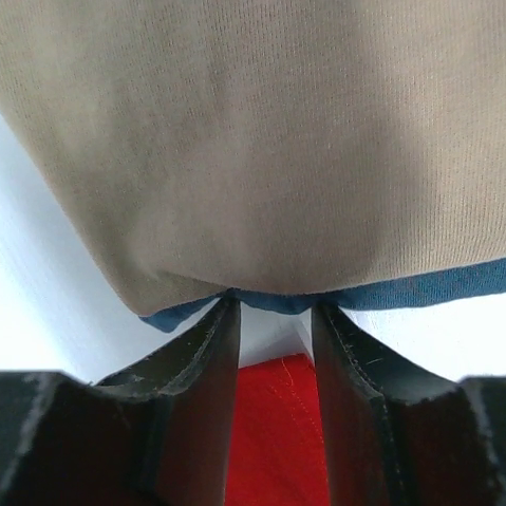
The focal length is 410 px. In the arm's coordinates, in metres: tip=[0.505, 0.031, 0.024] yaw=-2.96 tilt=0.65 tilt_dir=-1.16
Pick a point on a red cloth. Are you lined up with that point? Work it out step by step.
Red cloth: pixel (277, 458)
Spot straight below the gripper: (268, 300)
Gap right in the picture ≈ 0.001 m
Gap up in the picture ≈ -0.084 m
Picture right, in the arm's axes = (cos(yaw), sin(yaw)) = (cos(-2.96), sin(-2.96)) = (-0.984, -0.181)
Picture up, in the arm's axes = (-sin(yaw), cos(yaw)) = (0.181, -0.984)
Move = gap right × picture right + gap up × picture up = 0.001 × (-0.984, -0.181) + (-0.084) × (0.181, -0.984) = (-0.016, 0.082) m
New position = tip + move = (0.505, 0.031) + (-0.016, 0.082) = (0.489, 0.113) m
Length of the move = √((-0.016)² + 0.082²) = 0.084 m
Lined up (within 0.02 m)? 0.084 ≥ 0.02, so no
